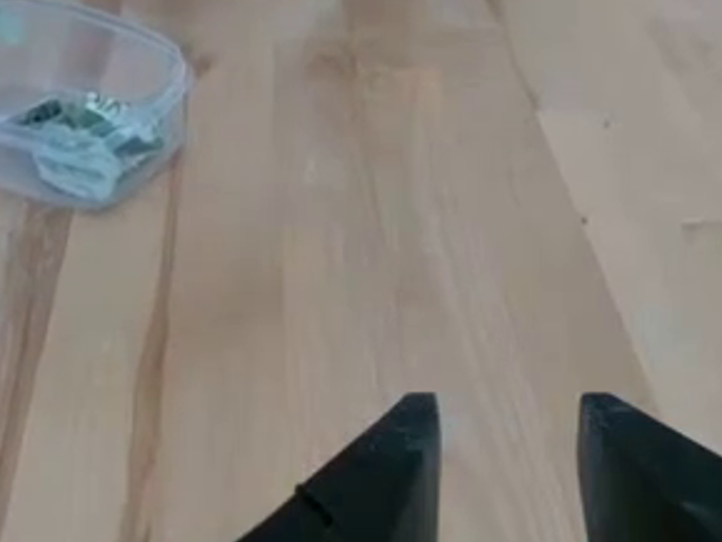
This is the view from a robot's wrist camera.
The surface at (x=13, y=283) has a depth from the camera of 0.347 meters.
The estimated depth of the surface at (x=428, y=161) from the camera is 0.409 meters.
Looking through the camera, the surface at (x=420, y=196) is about 0.390 meters away.
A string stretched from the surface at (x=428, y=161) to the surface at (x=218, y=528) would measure 0.214 meters.
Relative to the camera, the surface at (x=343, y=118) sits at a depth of 0.433 meters.
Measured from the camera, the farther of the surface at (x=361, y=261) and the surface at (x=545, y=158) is the surface at (x=545, y=158).
